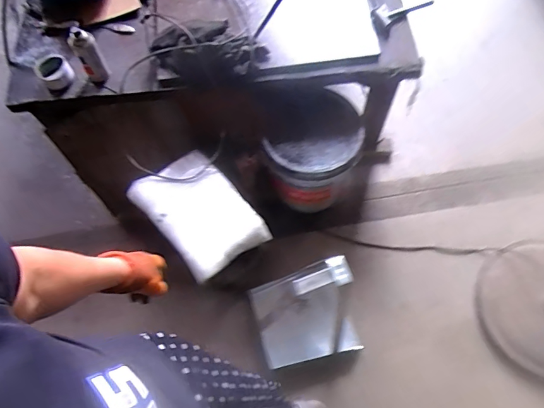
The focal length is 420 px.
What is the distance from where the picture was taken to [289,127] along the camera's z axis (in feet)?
4.378

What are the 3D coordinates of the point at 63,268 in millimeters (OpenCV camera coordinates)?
(-221, 69, 444)

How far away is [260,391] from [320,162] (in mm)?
634

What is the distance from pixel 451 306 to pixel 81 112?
1.236m

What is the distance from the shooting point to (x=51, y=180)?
1.433m

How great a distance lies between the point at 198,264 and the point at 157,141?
39.2 centimetres

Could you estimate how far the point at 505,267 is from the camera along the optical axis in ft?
4.322

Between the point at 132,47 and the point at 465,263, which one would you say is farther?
the point at 465,263

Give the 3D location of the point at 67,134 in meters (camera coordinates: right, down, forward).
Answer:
(-0.570, -0.193, 1.169)

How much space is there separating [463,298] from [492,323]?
4.19 inches

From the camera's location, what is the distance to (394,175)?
58.14 inches

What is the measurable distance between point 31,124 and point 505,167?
172.7 cm

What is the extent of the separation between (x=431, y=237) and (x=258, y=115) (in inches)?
27.67

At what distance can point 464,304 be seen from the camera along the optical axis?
4.335ft

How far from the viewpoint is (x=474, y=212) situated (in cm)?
141.7

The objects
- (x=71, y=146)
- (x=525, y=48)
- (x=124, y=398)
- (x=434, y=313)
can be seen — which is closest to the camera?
(x=124, y=398)

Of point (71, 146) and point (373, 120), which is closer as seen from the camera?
point (71, 146)

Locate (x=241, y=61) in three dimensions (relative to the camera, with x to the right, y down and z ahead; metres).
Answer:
(-0.081, -0.379, 1.117)

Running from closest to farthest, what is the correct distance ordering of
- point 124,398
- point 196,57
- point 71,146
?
point 124,398, point 196,57, point 71,146

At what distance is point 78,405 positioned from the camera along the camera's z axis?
22.9 cm

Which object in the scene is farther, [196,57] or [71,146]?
[71,146]

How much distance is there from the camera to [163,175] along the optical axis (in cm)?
113.3

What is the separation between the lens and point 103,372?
0.258 meters
